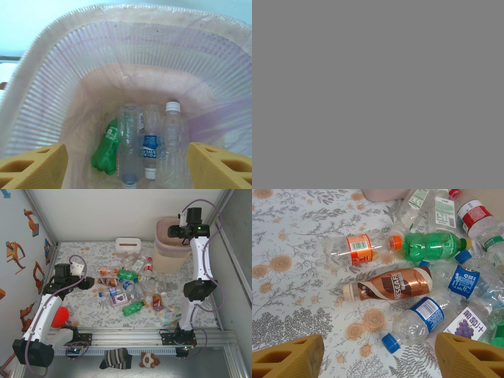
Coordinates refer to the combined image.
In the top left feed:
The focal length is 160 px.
How far from the spot at 7,65 is the white-cap bottle seen at 172,126 (cm)? Format: JSON
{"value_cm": 43.7}
I want to know how far the white-cap bottle seen at 172,126 is from the camera. Use cm. Format: JSON
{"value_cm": 30.3}
Between the spot at 7,65 and the green bottle seen at 104,151, which is nearer the lens? Format: JSON
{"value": "green bottle seen at 104,151"}
